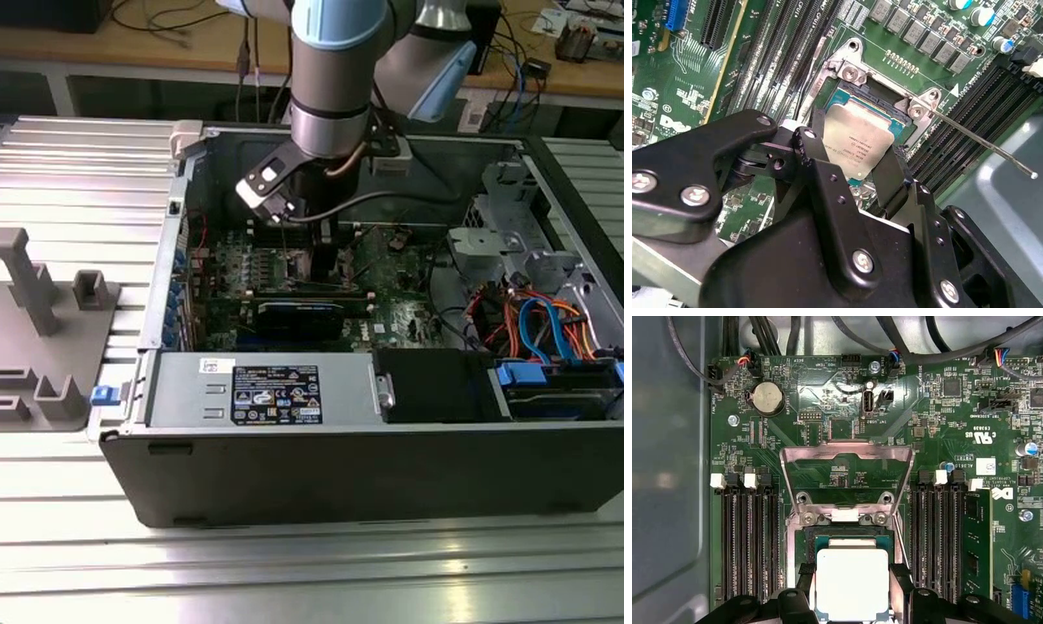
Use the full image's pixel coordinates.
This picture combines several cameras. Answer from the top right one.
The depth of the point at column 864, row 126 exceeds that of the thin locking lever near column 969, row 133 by two centimetres.
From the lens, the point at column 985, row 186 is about seventeen centimetres away.
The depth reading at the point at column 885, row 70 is fourteen centimetres.
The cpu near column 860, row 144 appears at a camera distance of fifteen centimetres.
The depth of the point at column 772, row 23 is thirteen centimetres.
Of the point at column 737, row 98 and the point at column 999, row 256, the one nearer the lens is the point at column 999, row 256.
